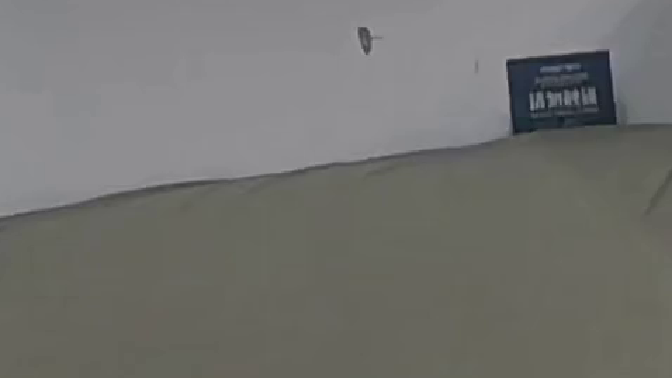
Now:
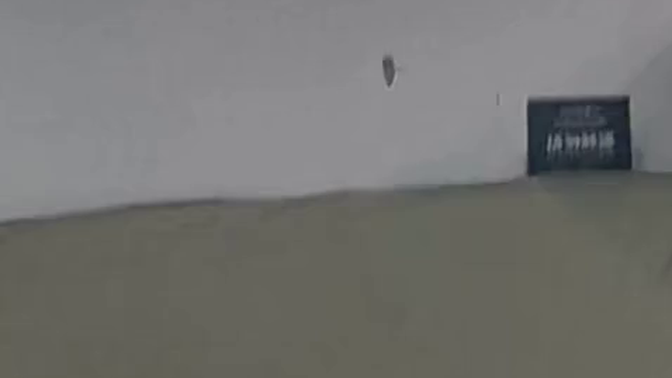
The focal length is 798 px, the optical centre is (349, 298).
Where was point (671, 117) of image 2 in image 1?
[651, 67]
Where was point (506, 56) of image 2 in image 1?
[481, 20]
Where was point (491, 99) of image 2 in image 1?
[470, 63]
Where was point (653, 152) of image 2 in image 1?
[635, 104]
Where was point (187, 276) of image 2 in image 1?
[173, 254]
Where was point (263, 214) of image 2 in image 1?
[249, 191]
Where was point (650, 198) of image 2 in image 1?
[634, 149]
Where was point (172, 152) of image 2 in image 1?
[156, 138]
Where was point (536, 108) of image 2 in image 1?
[516, 69]
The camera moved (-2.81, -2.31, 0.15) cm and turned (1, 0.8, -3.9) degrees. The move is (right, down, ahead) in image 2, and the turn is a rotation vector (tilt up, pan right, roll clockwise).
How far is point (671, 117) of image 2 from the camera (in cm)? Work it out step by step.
Match in image 1: (651, 67)
Lens distortion: too large to triangulate
Depth ~ 124.4 cm
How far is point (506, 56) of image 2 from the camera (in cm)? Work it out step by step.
Match in image 1: (481, 20)
Lens distortion: too large to triangulate
Depth ~ 120.9 cm
